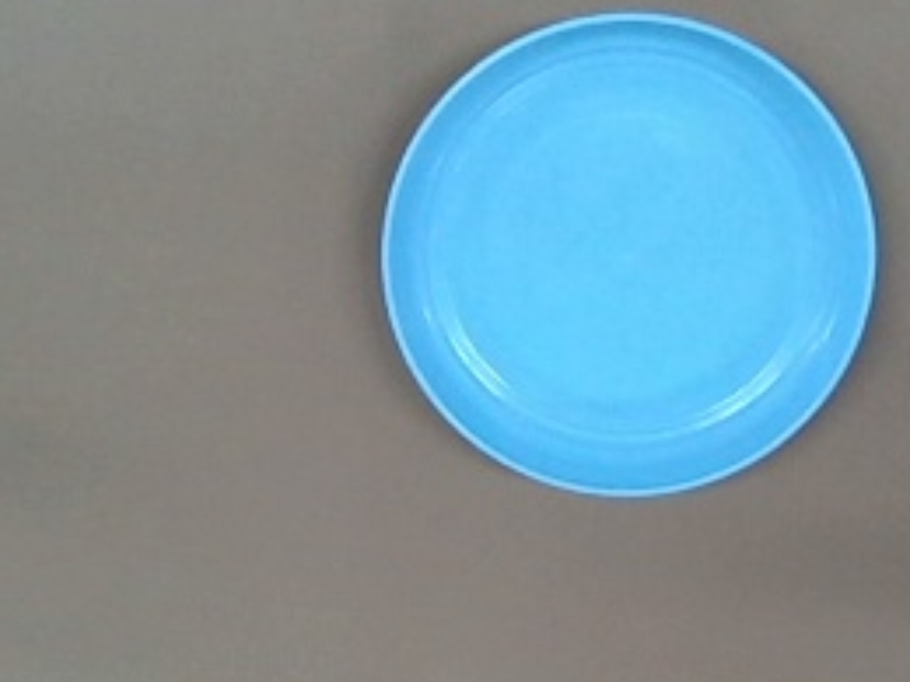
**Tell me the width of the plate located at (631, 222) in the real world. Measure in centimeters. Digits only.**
19.9

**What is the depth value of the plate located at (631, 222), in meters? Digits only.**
0.560

